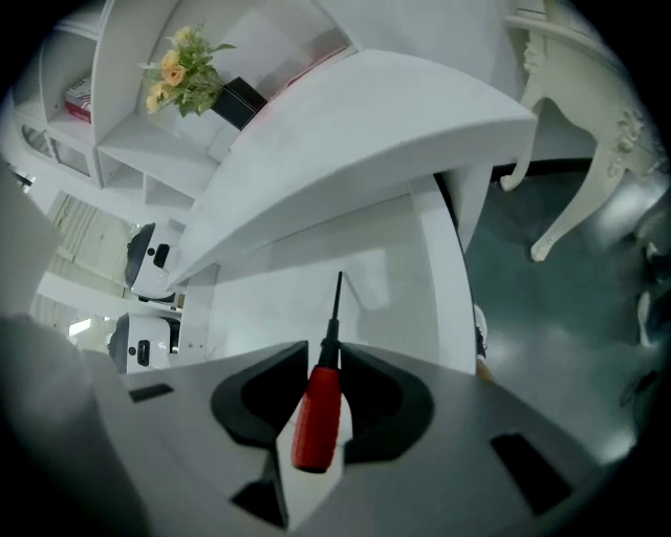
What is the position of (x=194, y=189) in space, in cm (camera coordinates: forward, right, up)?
(49.8, -54.4, 32.3)

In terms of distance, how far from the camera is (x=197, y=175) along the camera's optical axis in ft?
1.659

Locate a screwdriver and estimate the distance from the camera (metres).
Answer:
[318,410], 0.077 metres

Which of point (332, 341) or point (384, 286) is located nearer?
point (332, 341)

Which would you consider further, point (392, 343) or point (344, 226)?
point (344, 226)

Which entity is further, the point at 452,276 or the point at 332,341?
the point at 332,341

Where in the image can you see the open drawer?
(262,309)

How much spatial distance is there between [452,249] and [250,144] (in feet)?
0.926

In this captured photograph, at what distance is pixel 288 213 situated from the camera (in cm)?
7.4

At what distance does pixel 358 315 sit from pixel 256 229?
0.127m

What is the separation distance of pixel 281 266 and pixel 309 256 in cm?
6.1

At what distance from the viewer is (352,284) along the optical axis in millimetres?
174

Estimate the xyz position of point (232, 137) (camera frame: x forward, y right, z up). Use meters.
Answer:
(0.474, -0.381, 0.524)

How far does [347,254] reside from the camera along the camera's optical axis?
18.8 cm

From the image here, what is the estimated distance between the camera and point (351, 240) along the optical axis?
188 millimetres

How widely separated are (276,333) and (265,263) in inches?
5.08

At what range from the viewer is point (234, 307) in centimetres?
32.1

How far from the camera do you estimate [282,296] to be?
0.236 meters

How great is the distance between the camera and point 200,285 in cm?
39.9
